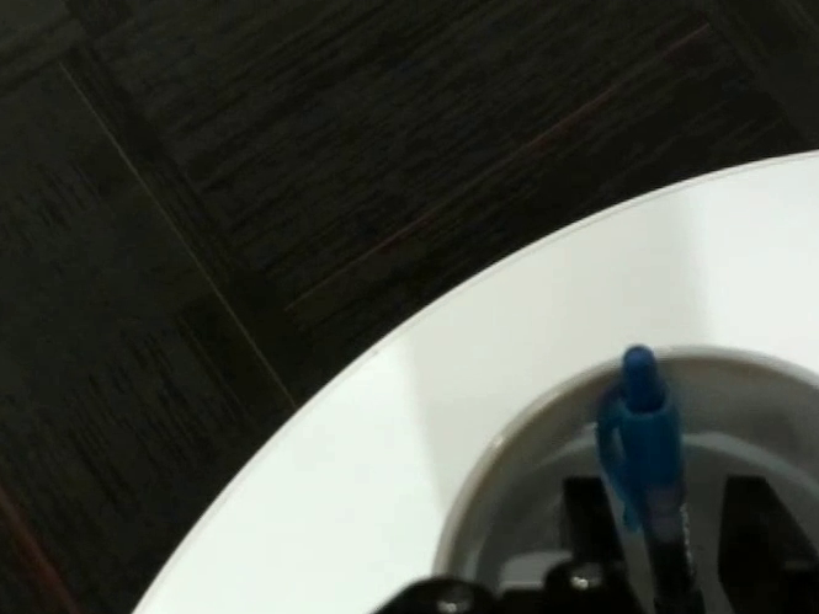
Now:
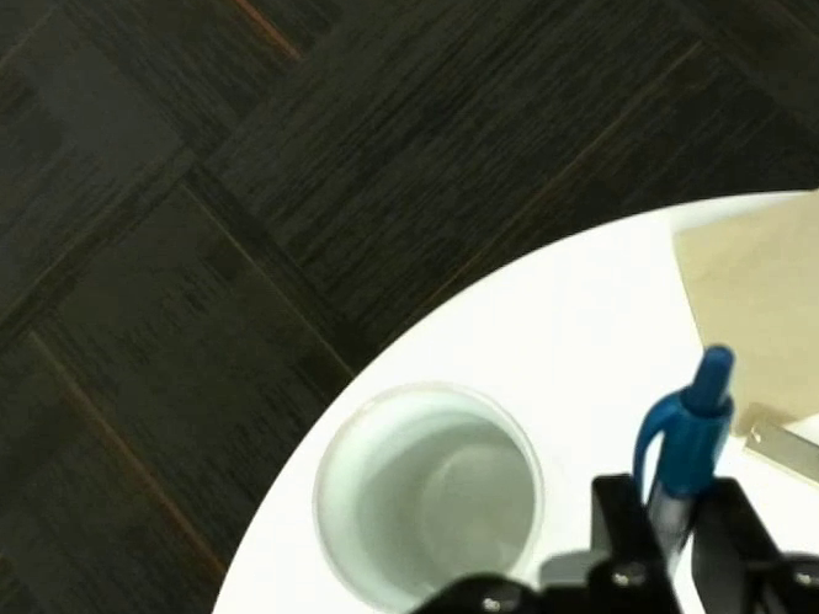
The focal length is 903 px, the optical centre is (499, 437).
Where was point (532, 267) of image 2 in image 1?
[719, 192]
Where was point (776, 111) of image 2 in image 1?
[782, 119]
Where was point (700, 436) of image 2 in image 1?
moved
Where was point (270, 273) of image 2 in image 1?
[160, 195]
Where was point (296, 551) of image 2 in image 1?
out of view
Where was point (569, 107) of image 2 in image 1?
[554, 68]
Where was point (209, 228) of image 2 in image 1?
[88, 124]
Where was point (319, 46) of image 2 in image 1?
out of view
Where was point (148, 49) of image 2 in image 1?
out of view
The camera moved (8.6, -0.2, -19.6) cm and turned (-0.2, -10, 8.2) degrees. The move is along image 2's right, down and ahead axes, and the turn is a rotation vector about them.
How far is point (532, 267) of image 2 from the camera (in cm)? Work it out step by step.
In image 1: (719, 192)
Lens distortion: small
Corrected for the turn = (719, 192) rotated by (0.2, 10, -8.2) degrees = (854, 132)
Parallax in x = 854 - 532 = 322 px
Pixels from centre = 854 - 499 = 355 px
Depth = (focal length × move right - pixels from centre × move ahead) / parallax = (903 × 8.6 - 355 × (-19.6)) / 322 = (7765.8 - (-6958)) / 322 = 14723.8 / 322 = 45.7 cm
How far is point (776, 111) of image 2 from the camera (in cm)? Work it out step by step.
In image 1: (782, 119)
Lens distortion: small
Corrected for the turn = (782, 119) rotated by (0.2, 10, -8.2) degrees = (913, 42)
Parallax in x = 913 - 776 = 137 px
Pixels from centre = 913 - 499 = 414 px
Depth = (focal length × move right - pixels from centre × move ahead) / parallax = (903 × 8.6 - 414 × (-19.6)) / 137 = (7765.8 - (-8114.4)) / 137 = 15880.2 / 137 = 115.9 cm
